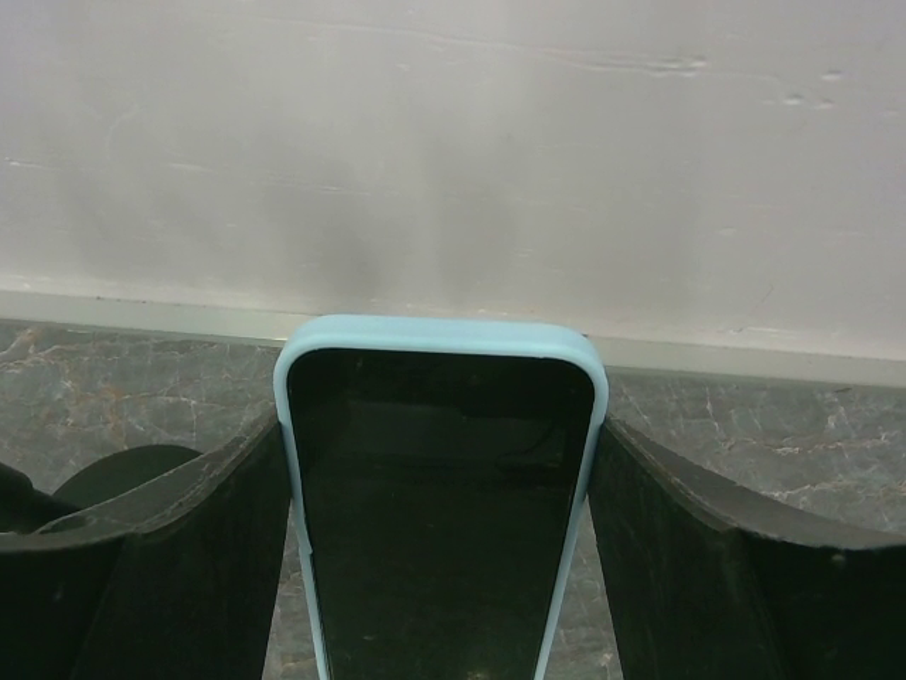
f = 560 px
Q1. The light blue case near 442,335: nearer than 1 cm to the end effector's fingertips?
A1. no

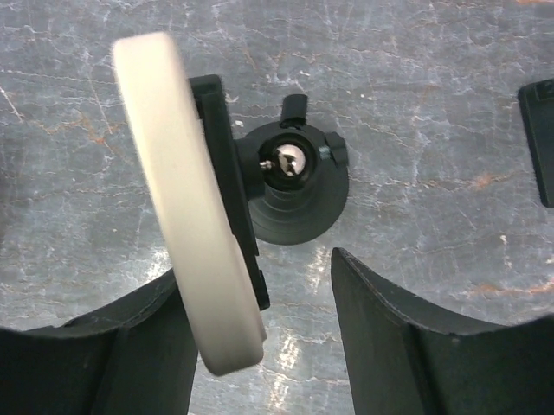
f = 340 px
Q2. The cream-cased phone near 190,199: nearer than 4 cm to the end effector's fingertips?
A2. no

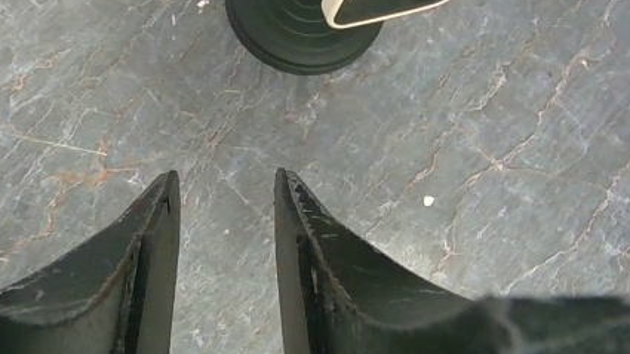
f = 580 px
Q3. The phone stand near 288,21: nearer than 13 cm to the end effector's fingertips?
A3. no

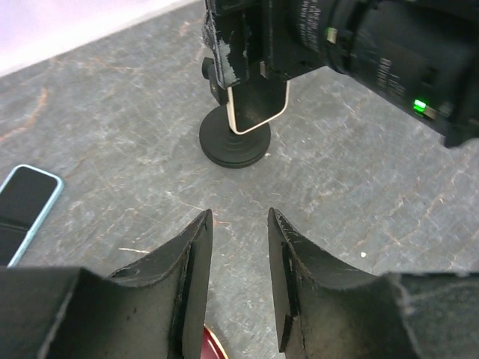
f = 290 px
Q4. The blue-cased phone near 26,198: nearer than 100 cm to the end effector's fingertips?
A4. yes

